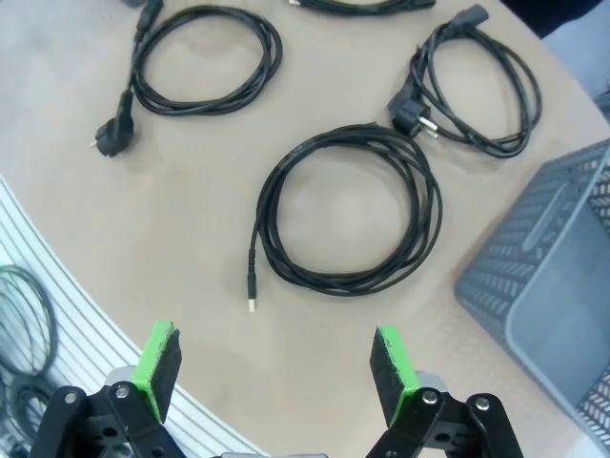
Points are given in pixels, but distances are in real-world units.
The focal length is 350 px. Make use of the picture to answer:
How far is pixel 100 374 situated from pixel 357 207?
0.519m

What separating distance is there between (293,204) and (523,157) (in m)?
0.257

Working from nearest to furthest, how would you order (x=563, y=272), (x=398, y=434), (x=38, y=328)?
(x=398, y=434), (x=563, y=272), (x=38, y=328)

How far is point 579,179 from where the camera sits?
0.221 metres

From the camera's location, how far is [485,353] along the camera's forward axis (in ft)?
1.080

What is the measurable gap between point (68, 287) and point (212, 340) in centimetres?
35.3

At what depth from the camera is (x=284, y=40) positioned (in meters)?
0.322

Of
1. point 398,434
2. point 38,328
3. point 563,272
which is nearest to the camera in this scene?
point 398,434

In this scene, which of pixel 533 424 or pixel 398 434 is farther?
pixel 533 424

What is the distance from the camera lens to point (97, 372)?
501 millimetres

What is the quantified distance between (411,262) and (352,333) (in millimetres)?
90

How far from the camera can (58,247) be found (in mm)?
340

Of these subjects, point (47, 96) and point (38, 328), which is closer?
point (47, 96)

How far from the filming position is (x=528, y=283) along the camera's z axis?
20.3cm

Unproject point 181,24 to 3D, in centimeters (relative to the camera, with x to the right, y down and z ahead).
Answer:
(-13.9, -23.8, 32.1)

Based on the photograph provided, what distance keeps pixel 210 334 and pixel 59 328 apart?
389 millimetres

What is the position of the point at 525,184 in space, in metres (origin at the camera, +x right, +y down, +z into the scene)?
(0.240, -0.057, 0.322)

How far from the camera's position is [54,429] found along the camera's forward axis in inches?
2.64

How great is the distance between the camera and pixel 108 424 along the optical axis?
0.082 m

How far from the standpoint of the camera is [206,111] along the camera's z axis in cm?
32.1

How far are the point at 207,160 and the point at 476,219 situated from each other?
10.93 inches

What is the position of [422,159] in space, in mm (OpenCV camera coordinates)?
(109, -71, 303)
